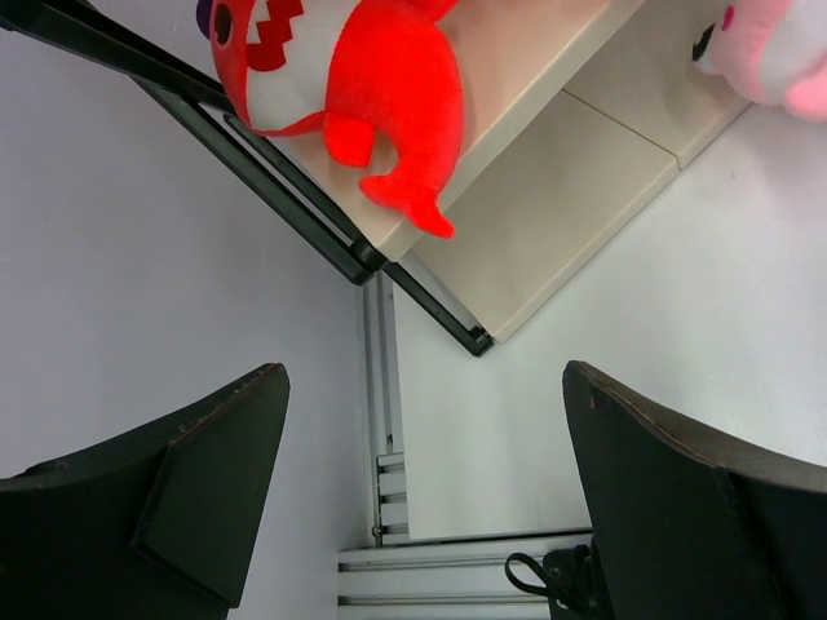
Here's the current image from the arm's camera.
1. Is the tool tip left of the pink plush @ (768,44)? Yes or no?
yes
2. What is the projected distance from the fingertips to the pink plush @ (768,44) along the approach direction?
310 millimetres
